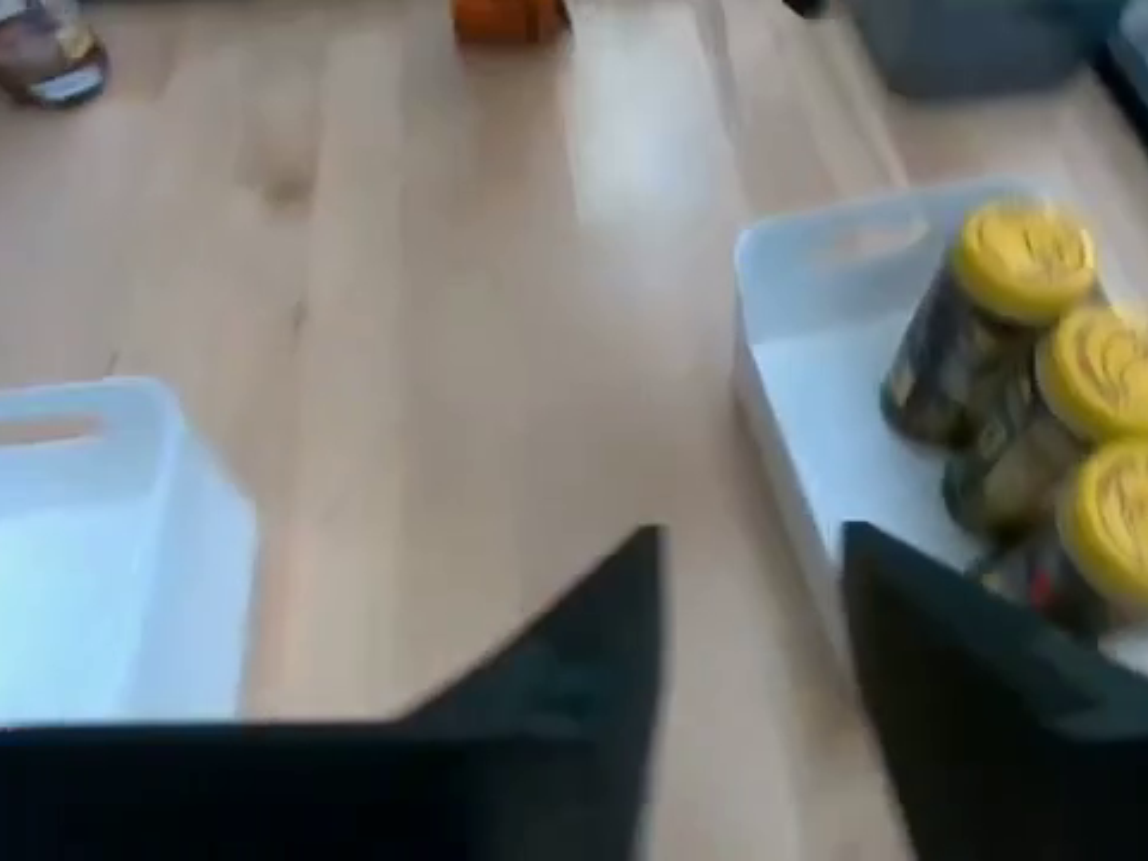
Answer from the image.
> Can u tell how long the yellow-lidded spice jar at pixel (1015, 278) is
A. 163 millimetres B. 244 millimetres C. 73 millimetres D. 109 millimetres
D.
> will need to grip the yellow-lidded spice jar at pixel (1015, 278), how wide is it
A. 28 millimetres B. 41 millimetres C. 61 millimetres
B.
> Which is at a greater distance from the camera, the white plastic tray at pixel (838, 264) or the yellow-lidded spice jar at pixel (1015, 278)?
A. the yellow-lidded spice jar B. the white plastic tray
B.
